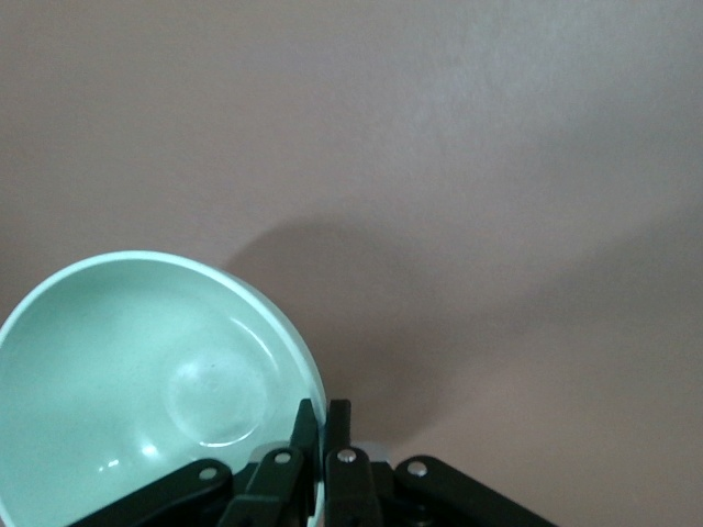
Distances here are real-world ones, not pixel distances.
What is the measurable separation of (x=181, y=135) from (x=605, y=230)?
22.7 centimetres

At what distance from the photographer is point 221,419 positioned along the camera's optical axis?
0.657 ft

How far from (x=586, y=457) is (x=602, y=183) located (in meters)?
0.14

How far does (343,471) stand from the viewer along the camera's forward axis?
4.31 inches

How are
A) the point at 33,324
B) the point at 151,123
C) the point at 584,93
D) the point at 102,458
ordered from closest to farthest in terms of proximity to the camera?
the point at 33,324 → the point at 102,458 → the point at 584,93 → the point at 151,123

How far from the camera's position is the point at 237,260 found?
231 mm

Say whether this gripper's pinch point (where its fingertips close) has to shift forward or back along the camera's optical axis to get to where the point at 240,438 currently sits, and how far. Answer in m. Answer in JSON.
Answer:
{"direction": "forward", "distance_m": 0.036}

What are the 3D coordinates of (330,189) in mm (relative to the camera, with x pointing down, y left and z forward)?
(-40, 13, 224)

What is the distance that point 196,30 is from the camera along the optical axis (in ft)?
0.73

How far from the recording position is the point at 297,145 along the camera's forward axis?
0.22 metres

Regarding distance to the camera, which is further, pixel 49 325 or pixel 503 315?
pixel 503 315

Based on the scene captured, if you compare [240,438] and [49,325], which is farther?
[240,438]

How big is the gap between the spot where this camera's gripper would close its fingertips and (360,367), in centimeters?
6.9

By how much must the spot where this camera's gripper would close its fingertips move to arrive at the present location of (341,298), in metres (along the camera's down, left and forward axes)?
(-0.042, -0.004, 0.065)

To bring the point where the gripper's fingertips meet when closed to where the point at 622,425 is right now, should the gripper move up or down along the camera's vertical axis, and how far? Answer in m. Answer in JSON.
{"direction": "down", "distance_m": 0.025}

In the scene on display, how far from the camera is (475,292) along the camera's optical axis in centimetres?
22.2

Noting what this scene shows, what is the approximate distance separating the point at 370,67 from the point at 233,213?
0.10m

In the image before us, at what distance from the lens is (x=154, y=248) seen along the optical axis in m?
0.23

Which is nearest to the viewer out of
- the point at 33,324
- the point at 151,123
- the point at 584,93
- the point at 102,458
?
the point at 33,324

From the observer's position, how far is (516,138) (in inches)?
8.39

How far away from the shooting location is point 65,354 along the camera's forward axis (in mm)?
166

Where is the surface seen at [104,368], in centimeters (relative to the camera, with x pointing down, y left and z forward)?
(4.4, 10.6, 17.9)

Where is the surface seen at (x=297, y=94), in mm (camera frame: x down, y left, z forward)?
(-89, 30, 220)

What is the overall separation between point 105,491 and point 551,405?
0.711ft

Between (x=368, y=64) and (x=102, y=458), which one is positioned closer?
(x=102, y=458)

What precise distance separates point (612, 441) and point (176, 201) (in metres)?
0.27

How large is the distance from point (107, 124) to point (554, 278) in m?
0.25
